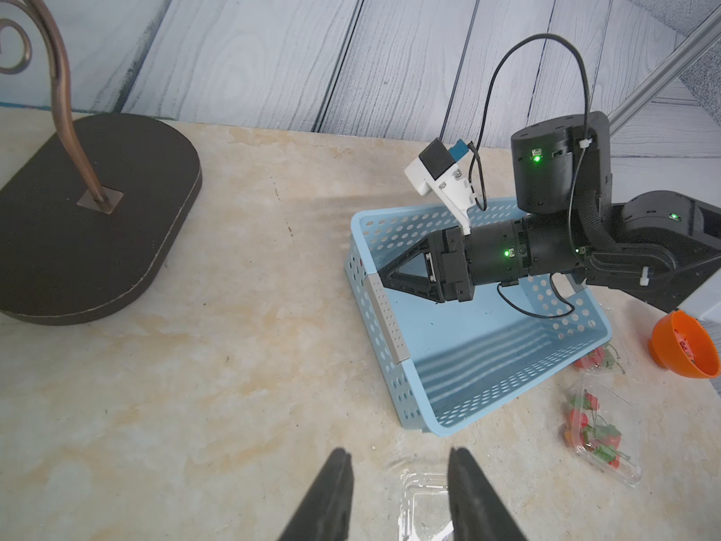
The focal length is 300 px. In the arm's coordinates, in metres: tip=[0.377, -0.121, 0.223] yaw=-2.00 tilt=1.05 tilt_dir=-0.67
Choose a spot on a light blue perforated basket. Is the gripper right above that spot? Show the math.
Light blue perforated basket: at (461, 355)
Going straight down, the gripper lands at: (295, 463)
Gap right in the image ≈ 0.180 m
Gap up in the image ≈ 0.107 m
Image right, in the arm's axes = (cos(yaw), sin(yaw)) = (cos(-2.00), sin(-2.00)) = (-0.416, -0.909)
Image up, in the arm's axes = (-sin(yaw), cos(yaw)) = (0.909, -0.416)
Move = gap right × image right + gap up × image up = 0.180 × (-0.416, -0.909) + 0.107 × (0.909, -0.416) = (0.022, -0.208) m
New position = tip + move = (0.377, -0.121) + (0.022, -0.208) = (0.399, -0.329) m
Distance to move = √(0.022² + (-0.208)²) = 0.209 m
Lined up (within 0.02 m)? 0.209 ≥ 0.02, so no
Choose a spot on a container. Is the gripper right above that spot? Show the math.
Container: at (602, 431)
Going straight down, the gripper lands at: (295, 463)
Gap right in the image ≈ 0.373 m
Gap up in the image ≈ 0.035 m
Image right, in the arm's axes = (cos(yaw), sin(yaw)) = (cos(-2.00), sin(-2.00)) = (-0.416, -0.909)
Image up, in the arm's axes = (-sin(yaw), cos(yaw)) = (0.909, -0.416)
Move = gap right × image right + gap up × image up = 0.373 × (-0.416, -0.909) + 0.035 × (0.909, -0.416) = (-0.123, -0.354) m
New position = tip + move = (0.377, -0.121) + (-0.123, -0.354) = (0.254, -0.475) m
Distance to move = √((-0.123)² + (-0.354)²) = 0.375 m
Lined up (within 0.02 m)? 0.375 ≥ 0.02, so no
